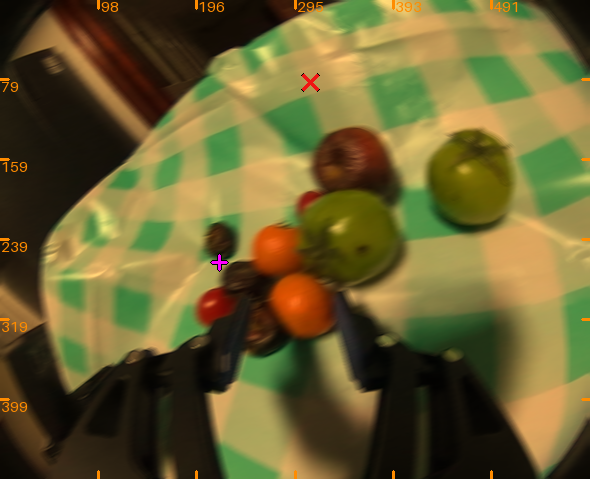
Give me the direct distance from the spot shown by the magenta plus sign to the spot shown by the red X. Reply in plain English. It comes to 0.203 meters.
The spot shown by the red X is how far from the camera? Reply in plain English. Depth: 0.170 meters.
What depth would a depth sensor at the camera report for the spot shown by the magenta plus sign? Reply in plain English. Looks like 0.233 meters.
